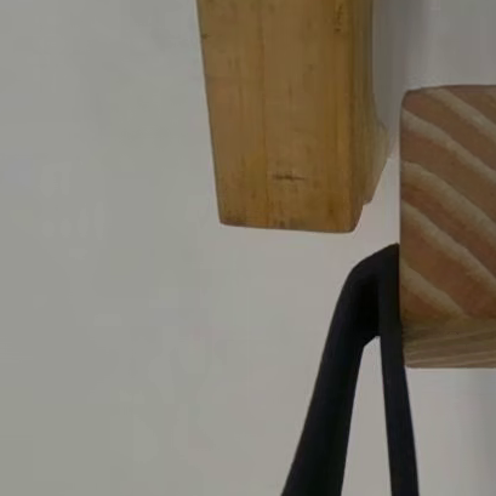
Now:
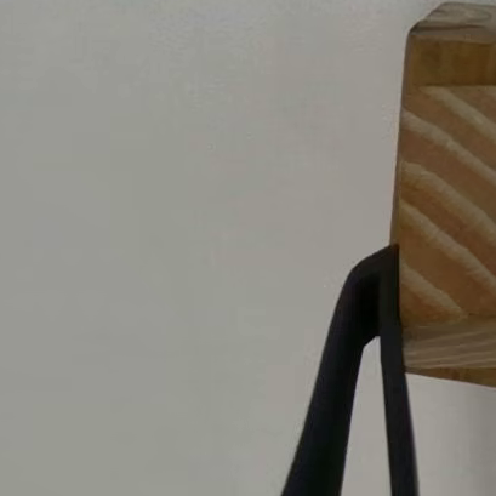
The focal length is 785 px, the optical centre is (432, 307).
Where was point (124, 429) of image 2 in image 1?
[41, 336]
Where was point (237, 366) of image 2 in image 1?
[132, 264]
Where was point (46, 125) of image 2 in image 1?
out of view
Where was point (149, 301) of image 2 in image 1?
[45, 211]
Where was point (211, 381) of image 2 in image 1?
[112, 281]
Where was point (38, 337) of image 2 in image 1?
out of view
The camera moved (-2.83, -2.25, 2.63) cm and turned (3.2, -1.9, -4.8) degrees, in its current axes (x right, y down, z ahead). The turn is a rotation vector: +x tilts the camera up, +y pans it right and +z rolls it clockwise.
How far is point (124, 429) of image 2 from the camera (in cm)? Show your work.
Match in image 1: (41, 336)
Lens distortion: small
Without the rotation = (41, 336) rotated by (-3.2, 1.9, 4.8) degrees = (69, 348)
Shift in y = 348 - 429 = -81 px
Pixels from centre = 348 - 307 = 41 px
Depth = (focal length * move down - pixels from centre * move ahead) / shift = (785 * (-2.25) - 41 * 2.63) / (-81) = (-1766.25 - 107.83) / (-81) = -1874.08 / (-81) = 23.1 cm
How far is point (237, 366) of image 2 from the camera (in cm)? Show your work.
Match in image 1: (132, 264)
Lens distortion: small
Without the rotation = (132, 264) rotated by (-3.2, 1.9, 4.8) degrees = (165, 285)
Shift in y = 285 - 366 = -81 px
Pixels from centre = 285 - 307 = -22 px
Depth = (focal length * move down - pixels from centre * move ahead) / shift = (785 * (-2.25) - (-22) * 2.63) / (-81) = (-1766.25 - (-57.86)) / (-81) = -1708.39 / (-81) = 21.1 cm
